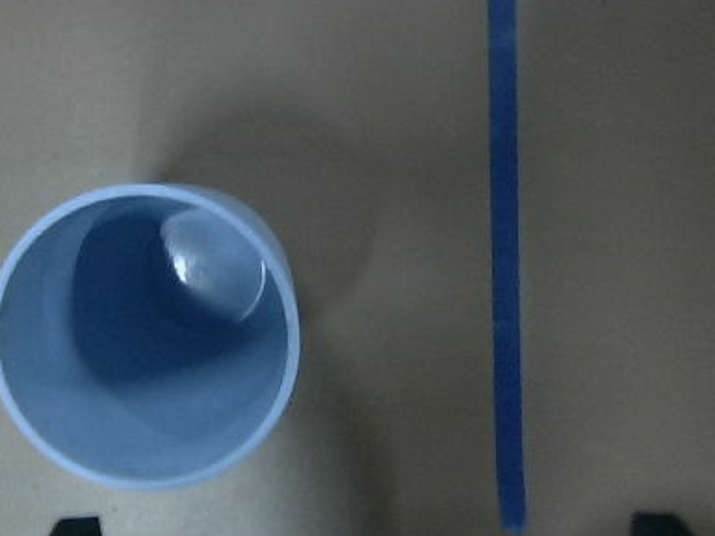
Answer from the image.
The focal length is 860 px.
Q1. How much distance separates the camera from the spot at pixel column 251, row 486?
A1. About 330 mm.

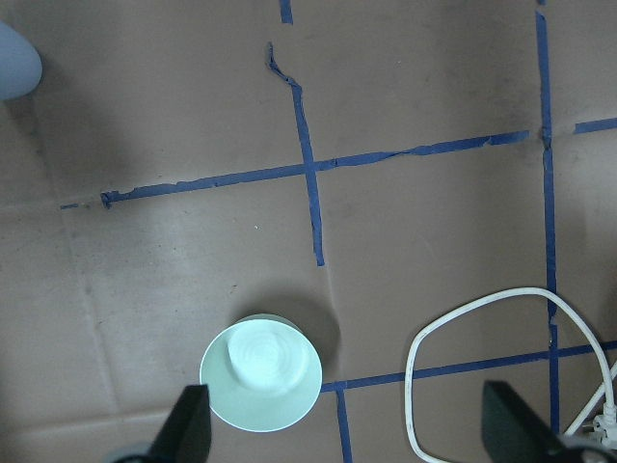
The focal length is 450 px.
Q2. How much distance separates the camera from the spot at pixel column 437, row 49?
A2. About 418 mm.

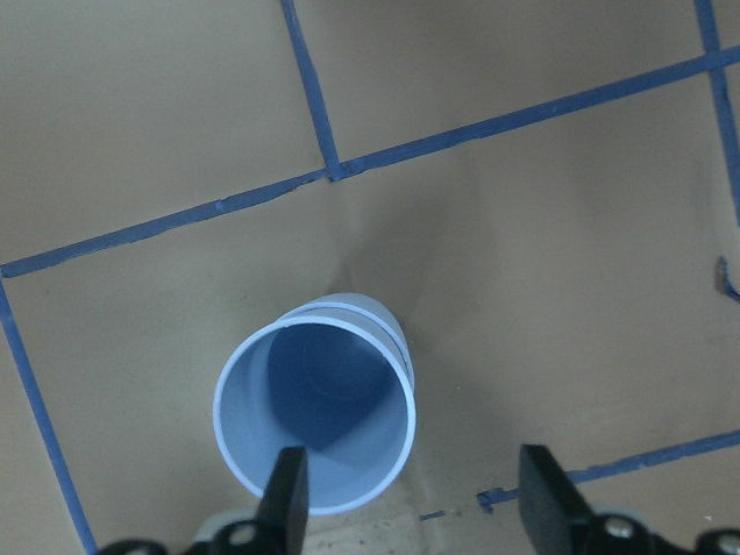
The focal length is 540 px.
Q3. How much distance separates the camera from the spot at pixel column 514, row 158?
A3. About 335 mm.

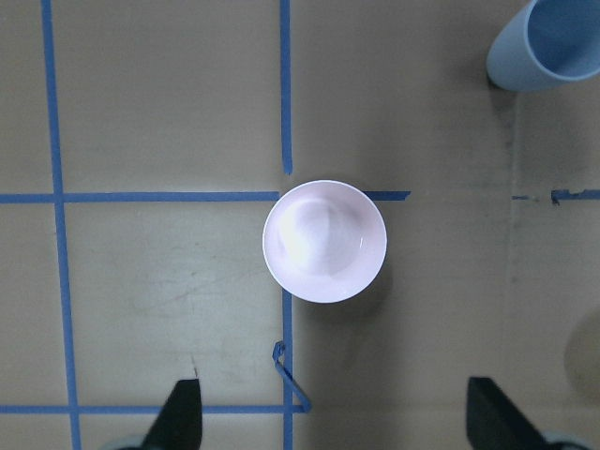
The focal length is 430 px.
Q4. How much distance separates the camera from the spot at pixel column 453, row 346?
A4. About 475 mm.

